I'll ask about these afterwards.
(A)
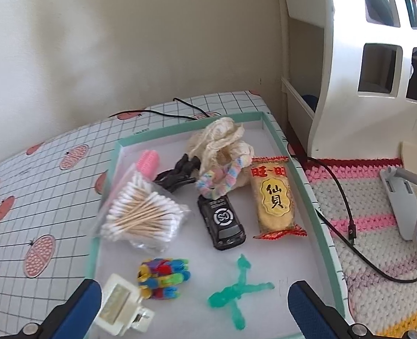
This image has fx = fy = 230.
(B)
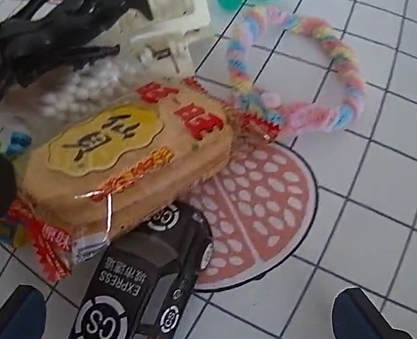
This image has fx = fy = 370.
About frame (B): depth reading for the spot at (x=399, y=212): 115 mm.
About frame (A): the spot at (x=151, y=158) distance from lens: 276 mm.
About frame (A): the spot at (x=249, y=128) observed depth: 320 mm.
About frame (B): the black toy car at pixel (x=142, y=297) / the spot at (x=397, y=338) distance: 70 mm.
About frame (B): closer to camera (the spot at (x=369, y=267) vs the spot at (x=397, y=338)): The spot at (x=397, y=338).
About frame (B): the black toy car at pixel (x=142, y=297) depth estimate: 102 mm.
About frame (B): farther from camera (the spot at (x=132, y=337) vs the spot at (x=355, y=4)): The spot at (x=355, y=4).
